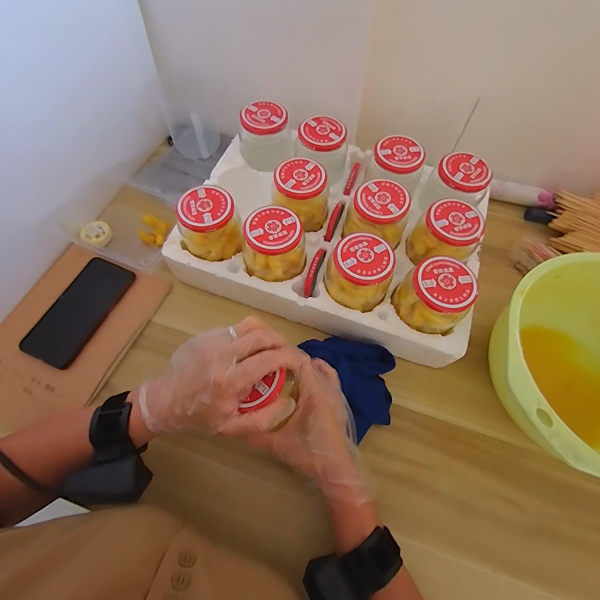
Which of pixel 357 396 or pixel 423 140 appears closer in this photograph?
pixel 357 396

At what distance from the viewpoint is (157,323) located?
1.565 feet

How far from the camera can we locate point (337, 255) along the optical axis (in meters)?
0.37

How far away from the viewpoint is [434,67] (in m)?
0.48

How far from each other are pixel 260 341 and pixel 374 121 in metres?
0.43

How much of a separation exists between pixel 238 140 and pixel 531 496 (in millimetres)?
633

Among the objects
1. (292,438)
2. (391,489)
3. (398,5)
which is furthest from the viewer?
(398,5)

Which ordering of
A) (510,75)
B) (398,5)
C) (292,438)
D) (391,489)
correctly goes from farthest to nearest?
(510,75)
(398,5)
(391,489)
(292,438)

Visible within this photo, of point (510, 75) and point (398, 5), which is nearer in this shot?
point (398, 5)

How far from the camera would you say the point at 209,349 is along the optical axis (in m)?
0.29

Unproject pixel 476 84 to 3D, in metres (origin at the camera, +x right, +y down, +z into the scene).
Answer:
(0.269, -0.328, 0.491)

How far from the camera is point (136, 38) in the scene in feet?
1.57

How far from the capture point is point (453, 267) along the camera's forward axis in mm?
369

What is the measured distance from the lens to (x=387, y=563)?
296 millimetres

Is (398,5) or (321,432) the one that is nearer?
(321,432)

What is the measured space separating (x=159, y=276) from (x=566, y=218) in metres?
0.65

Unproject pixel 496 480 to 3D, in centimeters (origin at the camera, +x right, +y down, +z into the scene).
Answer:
(23.6, 21.7, 38.6)

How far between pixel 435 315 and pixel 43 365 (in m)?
0.51

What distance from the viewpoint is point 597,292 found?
417 mm

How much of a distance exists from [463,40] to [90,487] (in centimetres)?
70.3

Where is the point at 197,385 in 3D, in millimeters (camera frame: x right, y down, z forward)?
(-93, 78, 294)

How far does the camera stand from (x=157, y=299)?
1.582ft

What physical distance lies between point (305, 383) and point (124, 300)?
314 mm
